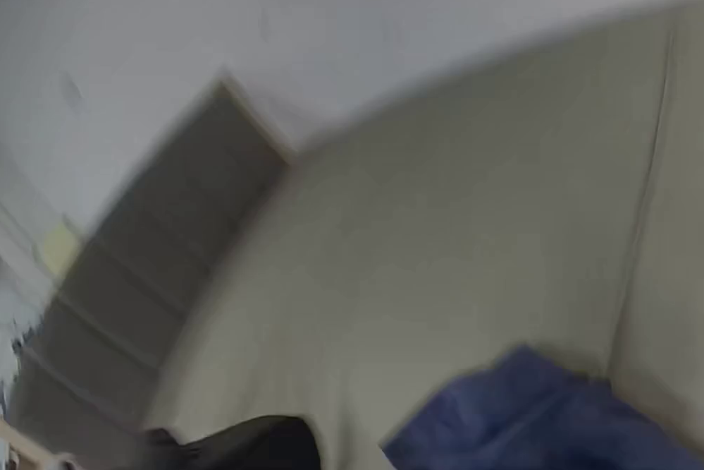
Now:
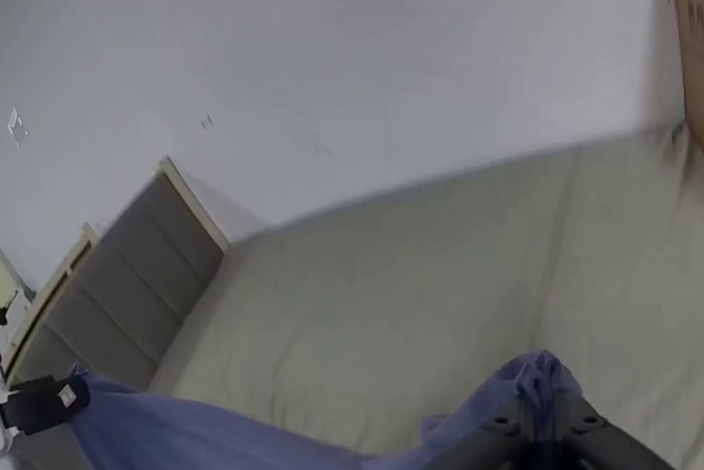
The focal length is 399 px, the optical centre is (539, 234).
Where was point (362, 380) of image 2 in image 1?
[437, 236]
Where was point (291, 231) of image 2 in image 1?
[360, 129]
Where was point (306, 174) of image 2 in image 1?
[373, 66]
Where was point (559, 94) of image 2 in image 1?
out of view
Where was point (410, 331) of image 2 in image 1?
[498, 176]
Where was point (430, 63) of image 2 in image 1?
out of view
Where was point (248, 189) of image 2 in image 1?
[312, 94]
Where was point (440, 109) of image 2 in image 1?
out of view
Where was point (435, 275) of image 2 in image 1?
[525, 122]
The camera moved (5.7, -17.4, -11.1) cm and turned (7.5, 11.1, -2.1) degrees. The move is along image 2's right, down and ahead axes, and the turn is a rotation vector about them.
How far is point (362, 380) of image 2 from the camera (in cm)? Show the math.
In image 1: (437, 236)
Lens distortion: too large to triangulate
Depth by eye ~ 57.1 cm
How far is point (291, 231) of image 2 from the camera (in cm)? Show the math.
In image 1: (360, 129)
Lens distortion: too large to triangulate
Depth by eye ~ 103.4 cm
